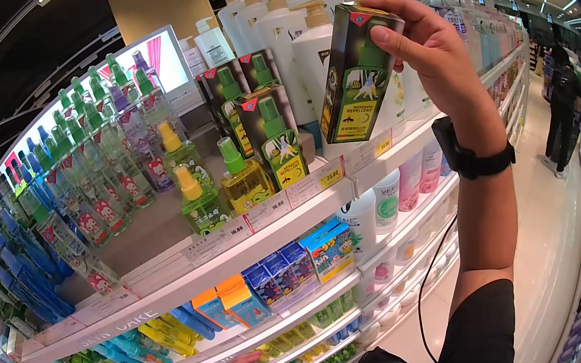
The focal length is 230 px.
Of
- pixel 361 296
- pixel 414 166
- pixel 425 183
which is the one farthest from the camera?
pixel 361 296

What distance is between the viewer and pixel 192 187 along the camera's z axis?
0.843 ft

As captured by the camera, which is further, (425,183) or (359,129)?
(425,183)

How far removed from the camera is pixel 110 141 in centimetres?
29.2

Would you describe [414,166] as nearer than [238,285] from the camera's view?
No

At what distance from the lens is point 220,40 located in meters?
0.572

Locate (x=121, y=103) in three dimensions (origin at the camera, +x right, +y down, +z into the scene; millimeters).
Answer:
(-274, -132, 292)

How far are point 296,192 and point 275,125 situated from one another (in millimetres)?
92

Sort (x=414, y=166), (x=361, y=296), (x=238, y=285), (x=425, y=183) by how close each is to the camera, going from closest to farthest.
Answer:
(x=238, y=285), (x=414, y=166), (x=425, y=183), (x=361, y=296)

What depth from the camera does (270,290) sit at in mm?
404

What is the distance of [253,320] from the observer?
0.410 m

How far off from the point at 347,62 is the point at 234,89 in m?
0.190

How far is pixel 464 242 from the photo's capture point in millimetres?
245

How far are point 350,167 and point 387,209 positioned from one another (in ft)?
0.739

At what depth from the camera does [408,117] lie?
40.0 centimetres

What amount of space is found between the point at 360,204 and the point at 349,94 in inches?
10.35

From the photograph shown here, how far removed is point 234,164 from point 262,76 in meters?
0.156

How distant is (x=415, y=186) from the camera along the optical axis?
54.3cm

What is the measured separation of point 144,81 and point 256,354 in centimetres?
49.9

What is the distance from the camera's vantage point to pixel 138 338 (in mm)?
345

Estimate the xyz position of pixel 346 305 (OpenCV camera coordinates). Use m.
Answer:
(0.177, 0.379, 0.629)

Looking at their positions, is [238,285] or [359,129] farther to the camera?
[238,285]

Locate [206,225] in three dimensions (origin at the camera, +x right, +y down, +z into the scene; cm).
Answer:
(-10.6, 5.5, 27.7)
